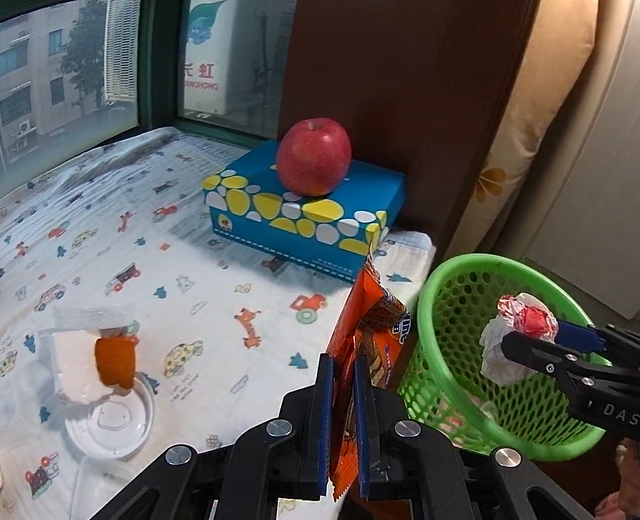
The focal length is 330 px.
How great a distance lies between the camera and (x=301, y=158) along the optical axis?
325mm

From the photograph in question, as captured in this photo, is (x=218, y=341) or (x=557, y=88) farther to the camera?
(x=557, y=88)

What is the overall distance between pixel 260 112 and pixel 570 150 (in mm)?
956

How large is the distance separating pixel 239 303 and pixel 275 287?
0.05 m

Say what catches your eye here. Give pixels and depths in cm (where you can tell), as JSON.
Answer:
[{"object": "green mesh basket", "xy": [527, 416]}, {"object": "clear plastic lid", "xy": [110, 422]}, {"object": "red apple", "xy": [313, 155], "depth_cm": 32.4}, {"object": "orange Ovaltine snack wrapper", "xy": [374, 311], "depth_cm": 12.2}, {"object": "blue tissue box", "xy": [300, 210], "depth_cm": 34.5}]

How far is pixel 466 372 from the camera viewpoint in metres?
0.49

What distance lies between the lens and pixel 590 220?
19.77 inches

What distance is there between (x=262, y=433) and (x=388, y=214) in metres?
0.33

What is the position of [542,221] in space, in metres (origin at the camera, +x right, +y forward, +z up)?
(0.475, 0.582, 0.091)

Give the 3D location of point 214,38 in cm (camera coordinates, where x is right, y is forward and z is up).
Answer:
(-34.0, 80.5, 69.0)

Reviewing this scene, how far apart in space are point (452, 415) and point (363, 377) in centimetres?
20.4

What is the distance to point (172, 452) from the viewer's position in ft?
0.21

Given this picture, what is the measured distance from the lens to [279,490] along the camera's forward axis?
0.212 feet

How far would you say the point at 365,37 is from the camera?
0.35 metres

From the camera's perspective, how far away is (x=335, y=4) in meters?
0.34

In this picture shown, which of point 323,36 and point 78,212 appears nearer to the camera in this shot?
point 323,36

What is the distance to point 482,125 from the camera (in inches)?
13.83

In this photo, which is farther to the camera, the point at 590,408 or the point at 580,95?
the point at 580,95
